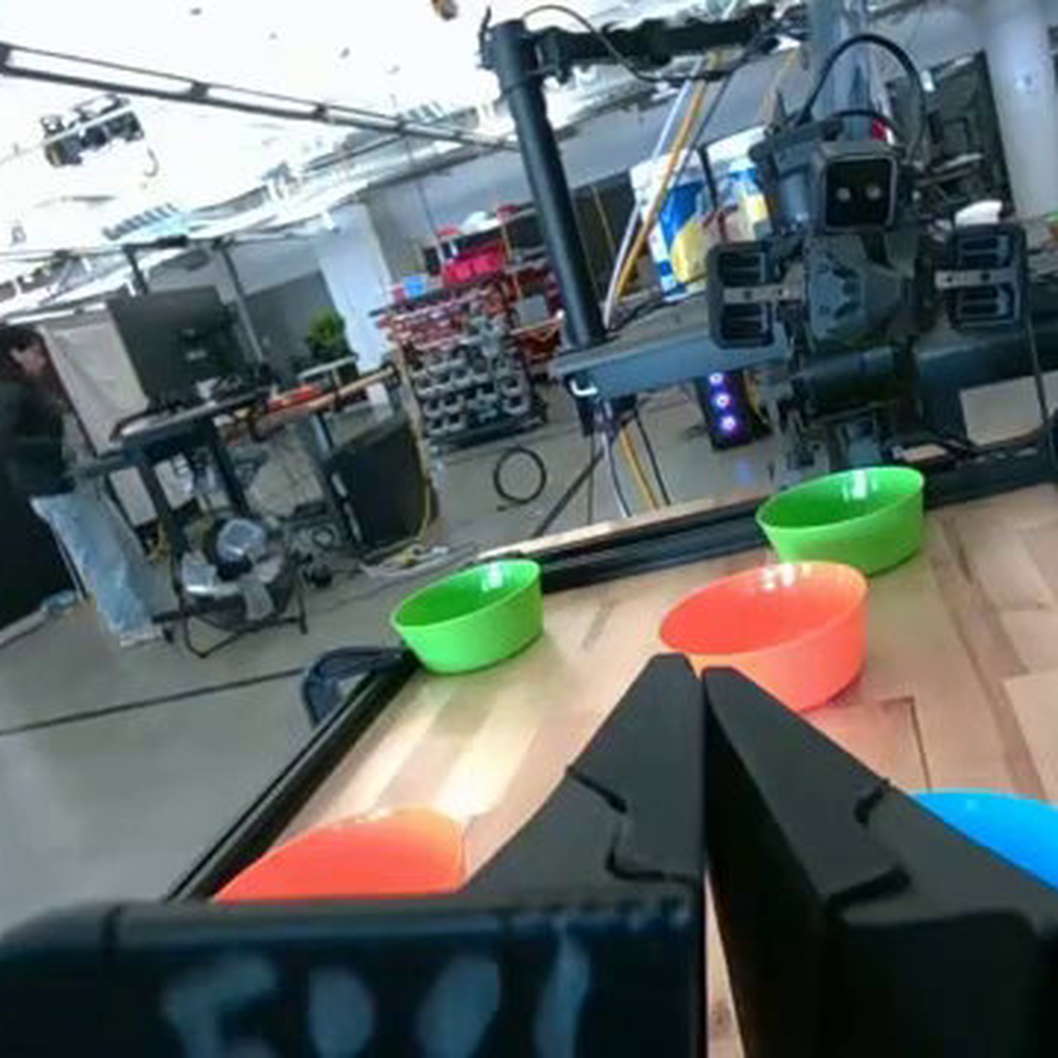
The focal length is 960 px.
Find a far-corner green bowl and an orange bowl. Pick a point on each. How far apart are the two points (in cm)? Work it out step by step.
Far-corner green bowl: at (492, 630), depth ≈ 51.5 cm
Orange bowl: at (389, 853), depth ≈ 36.0 cm
Offset across the image ≈ 7.2 cm
Depth offset = 51.5 - 36.0 = 15.5 cm
Total distance = sqrt(offset across the image^2 + depth offset^2) = sqrt(7.2^2 + 15.5^2) = 17.1 cm
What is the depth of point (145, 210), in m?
4.247
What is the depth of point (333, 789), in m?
0.464
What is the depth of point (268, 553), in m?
3.534
